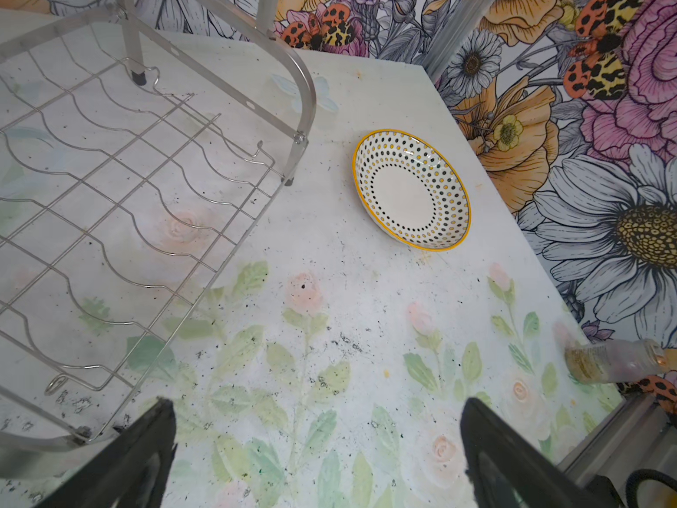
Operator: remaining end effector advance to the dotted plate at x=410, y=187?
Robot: 404 mm
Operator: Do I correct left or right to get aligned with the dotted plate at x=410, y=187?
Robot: right
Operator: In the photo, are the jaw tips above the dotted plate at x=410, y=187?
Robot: no
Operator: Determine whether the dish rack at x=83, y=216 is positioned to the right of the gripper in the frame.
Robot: no
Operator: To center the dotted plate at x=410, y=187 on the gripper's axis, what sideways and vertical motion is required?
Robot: right by 152 mm, down by 38 mm
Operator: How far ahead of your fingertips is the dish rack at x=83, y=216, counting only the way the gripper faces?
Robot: 220 mm
